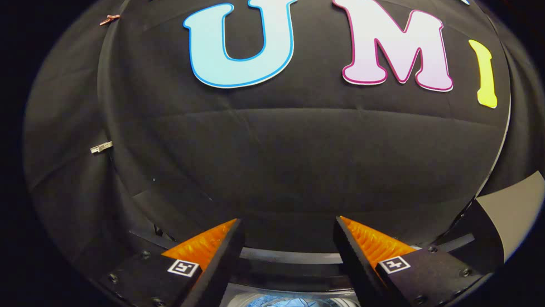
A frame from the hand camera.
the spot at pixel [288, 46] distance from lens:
178 mm
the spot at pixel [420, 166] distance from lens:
204 mm
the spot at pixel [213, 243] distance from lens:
107 mm
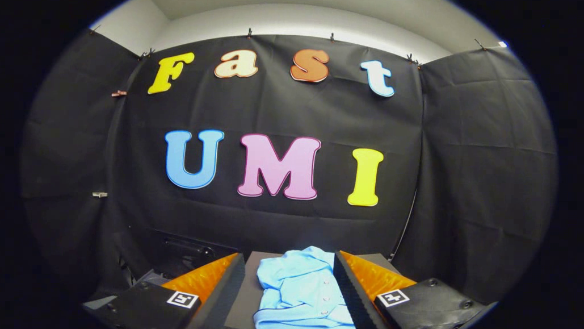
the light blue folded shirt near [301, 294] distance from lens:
236 mm
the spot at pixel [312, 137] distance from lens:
818 mm
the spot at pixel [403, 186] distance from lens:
821 mm
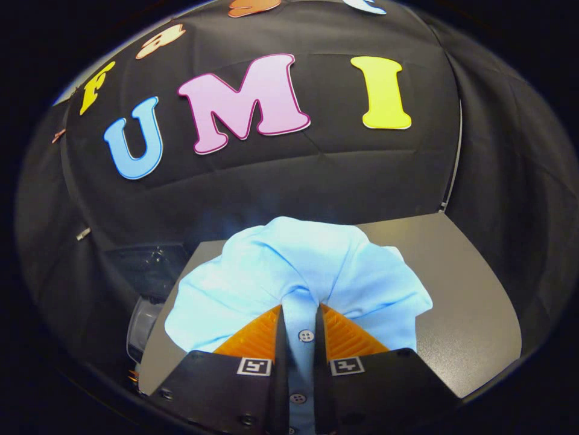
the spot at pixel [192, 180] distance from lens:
578 mm
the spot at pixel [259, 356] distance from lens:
73 mm
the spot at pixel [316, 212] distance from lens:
628 mm
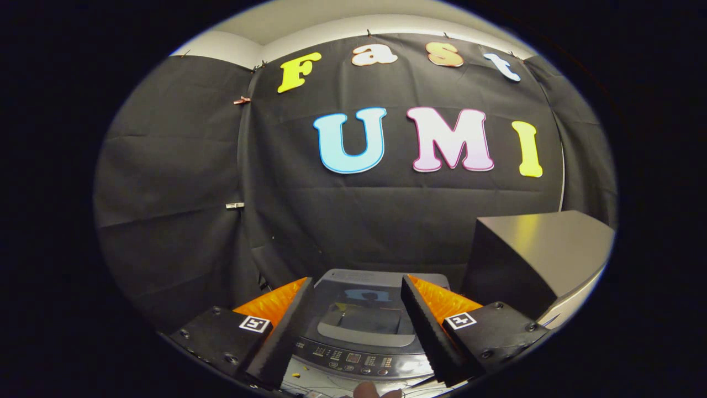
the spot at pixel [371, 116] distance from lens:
309 mm
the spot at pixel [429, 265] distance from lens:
326 mm
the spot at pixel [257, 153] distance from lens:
389 mm
